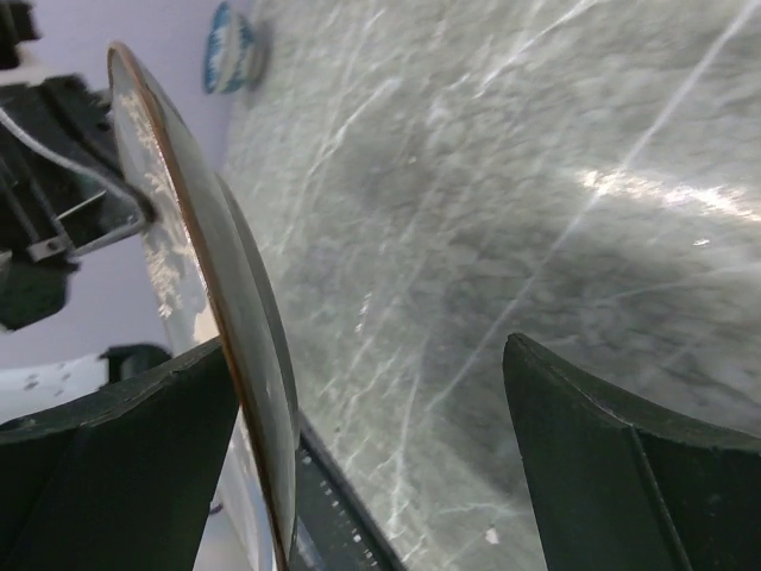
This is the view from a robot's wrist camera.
Which side of the fingers is the gold-patterned dark red plate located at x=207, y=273 on, and how far over in cm? Left: 3.4cm.
